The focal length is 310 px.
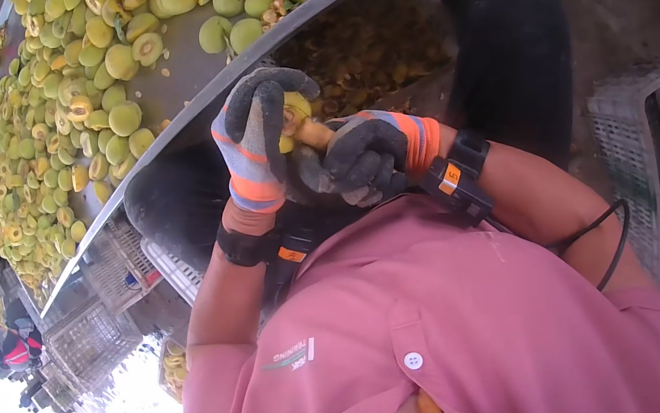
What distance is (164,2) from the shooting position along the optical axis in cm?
32.1

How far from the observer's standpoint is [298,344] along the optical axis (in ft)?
0.675

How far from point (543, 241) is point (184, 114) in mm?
461

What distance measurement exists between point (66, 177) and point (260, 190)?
0.662m

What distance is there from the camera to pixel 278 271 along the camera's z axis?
1.129ft

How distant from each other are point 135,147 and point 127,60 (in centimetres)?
15.3

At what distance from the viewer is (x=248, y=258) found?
31.0 cm

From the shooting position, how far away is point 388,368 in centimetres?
16.8

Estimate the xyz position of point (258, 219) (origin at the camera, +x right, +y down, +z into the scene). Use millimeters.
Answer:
(-68, 12, 289)

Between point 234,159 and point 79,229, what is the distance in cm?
70.7

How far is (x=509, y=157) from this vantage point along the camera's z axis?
25.9cm

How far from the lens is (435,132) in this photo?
0.281m

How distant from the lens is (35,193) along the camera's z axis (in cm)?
62.5

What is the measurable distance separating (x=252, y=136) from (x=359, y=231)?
16.5 cm

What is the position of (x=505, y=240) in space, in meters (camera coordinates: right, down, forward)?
(0.133, 0.025, 0.204)

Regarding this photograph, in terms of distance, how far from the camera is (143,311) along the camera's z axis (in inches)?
55.40

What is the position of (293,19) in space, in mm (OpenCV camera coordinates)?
(-37, -211, 296)
